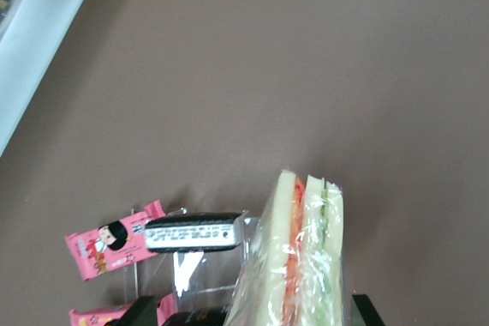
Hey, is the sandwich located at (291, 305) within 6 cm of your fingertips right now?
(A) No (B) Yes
B
